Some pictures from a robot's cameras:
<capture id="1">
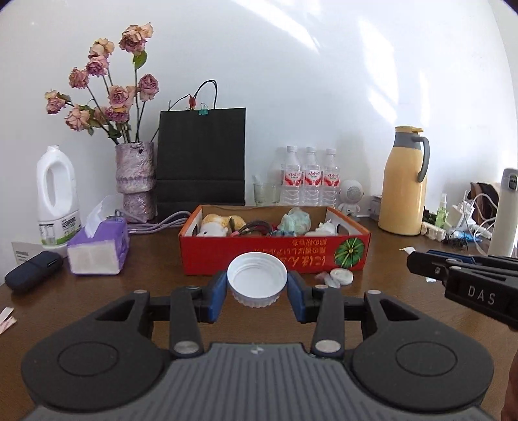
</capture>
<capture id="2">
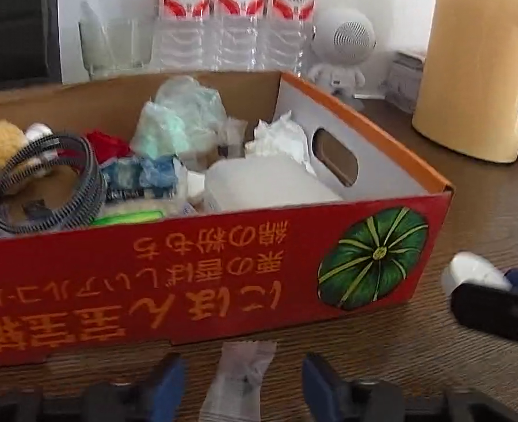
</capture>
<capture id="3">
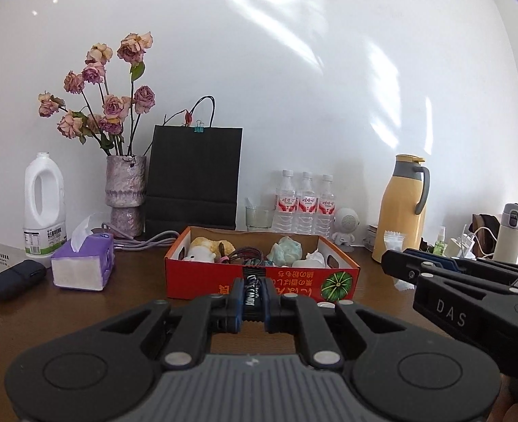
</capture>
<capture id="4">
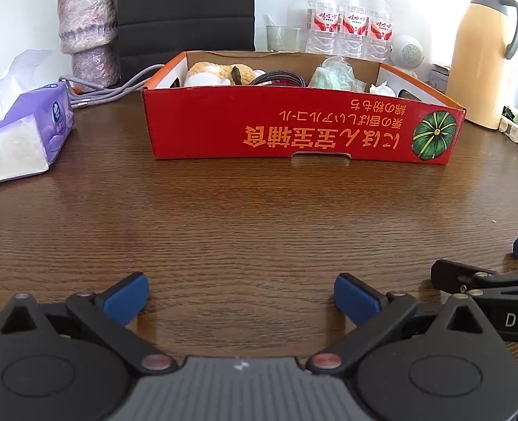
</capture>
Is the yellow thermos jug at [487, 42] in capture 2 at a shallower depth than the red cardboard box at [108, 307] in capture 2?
no
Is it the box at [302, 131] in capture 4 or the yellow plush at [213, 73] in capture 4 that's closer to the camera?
the box
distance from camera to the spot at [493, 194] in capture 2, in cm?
37.0 centimeters
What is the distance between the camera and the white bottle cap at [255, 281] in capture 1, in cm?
14.8 centimeters
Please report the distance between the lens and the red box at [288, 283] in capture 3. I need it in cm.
39.5 centimeters
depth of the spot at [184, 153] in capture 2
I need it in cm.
30.3 centimeters
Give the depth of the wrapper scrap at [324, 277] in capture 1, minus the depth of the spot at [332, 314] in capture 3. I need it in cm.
29.1 centimeters
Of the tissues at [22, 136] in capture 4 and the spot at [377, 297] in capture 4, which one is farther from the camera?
the tissues at [22, 136] in capture 4
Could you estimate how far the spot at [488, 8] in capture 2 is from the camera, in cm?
37.1 centimeters
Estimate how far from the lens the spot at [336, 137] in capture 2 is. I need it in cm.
29.4 centimeters
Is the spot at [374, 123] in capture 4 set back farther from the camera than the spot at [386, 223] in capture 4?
yes
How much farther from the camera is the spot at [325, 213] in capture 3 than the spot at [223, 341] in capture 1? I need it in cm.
50.9 centimeters
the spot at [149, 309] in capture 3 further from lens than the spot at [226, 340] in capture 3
no
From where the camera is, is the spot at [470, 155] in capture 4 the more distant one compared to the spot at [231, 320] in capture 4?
yes
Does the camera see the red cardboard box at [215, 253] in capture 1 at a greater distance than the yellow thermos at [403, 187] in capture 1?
no
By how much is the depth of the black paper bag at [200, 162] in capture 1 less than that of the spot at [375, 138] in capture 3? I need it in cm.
14.7 centimeters
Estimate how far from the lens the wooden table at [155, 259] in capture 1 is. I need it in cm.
43.8 centimeters
